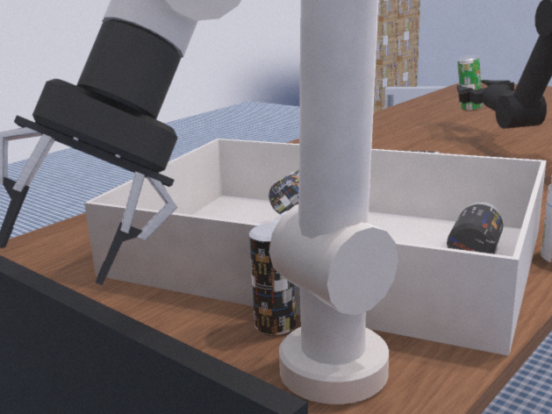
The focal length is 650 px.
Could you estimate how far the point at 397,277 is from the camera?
772 mm

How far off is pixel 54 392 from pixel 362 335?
1.031ft

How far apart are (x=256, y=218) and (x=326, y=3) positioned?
0.654m

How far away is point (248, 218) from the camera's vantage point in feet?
3.889

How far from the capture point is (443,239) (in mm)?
1061

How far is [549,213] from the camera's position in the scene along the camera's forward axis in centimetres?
94.3

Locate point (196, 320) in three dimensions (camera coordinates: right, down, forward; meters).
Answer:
(-0.105, 0.150, 0.846)

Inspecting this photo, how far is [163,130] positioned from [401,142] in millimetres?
1233

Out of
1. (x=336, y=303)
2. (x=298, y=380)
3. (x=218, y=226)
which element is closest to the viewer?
(x=336, y=303)

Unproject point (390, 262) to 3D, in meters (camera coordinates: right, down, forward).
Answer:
(0.115, 0.056, 0.654)

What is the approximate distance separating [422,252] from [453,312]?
0.081m

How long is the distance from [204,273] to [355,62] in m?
0.419

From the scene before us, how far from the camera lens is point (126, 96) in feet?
1.597

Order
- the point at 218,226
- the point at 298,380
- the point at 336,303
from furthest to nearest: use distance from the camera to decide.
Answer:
the point at 218,226 > the point at 298,380 > the point at 336,303

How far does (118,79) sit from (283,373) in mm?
370

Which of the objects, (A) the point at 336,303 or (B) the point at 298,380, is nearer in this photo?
(A) the point at 336,303

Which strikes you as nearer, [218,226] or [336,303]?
[336,303]

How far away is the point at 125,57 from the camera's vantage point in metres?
0.487

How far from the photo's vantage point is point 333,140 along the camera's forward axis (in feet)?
1.973

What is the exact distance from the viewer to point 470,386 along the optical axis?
2.275 feet

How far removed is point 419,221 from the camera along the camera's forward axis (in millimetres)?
1138

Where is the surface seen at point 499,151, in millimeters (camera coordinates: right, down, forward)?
(524, -130, 1543)
